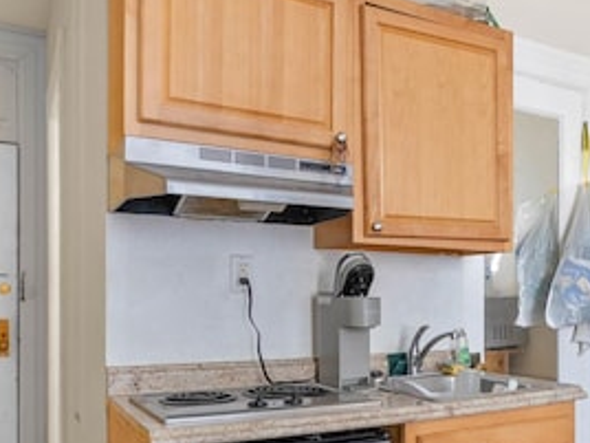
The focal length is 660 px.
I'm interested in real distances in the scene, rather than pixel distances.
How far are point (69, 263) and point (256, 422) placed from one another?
65.2 inches

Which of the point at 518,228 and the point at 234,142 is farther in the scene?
the point at 518,228

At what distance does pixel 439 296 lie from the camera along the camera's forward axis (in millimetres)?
2443

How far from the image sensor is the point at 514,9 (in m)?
2.87

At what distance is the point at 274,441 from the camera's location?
1.51m

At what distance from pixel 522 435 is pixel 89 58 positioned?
1839 millimetres

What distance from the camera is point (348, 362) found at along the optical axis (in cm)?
207

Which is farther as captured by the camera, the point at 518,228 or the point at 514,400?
the point at 518,228

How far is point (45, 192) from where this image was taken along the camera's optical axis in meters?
4.49

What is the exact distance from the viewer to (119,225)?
6.81ft

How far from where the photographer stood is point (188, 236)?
214 cm

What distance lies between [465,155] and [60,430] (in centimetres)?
237

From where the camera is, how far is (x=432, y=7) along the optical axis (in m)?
2.17

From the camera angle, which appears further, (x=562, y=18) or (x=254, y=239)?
(x=562, y=18)

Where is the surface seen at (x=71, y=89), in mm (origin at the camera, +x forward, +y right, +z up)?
(2932, -814, 485)

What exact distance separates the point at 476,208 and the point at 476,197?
0.12 feet

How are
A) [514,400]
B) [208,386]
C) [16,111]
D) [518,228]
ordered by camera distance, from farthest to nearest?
[16,111]
[518,228]
[208,386]
[514,400]

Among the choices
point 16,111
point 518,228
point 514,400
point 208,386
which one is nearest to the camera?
point 514,400

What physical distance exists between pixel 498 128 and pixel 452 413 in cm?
101

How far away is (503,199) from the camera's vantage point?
2.18 m

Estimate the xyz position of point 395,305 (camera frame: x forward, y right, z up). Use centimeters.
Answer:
(237, 37, -30)

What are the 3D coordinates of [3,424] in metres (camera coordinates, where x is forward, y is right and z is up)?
(4.30, -1.66, -1.22)

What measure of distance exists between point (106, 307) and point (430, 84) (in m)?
1.16
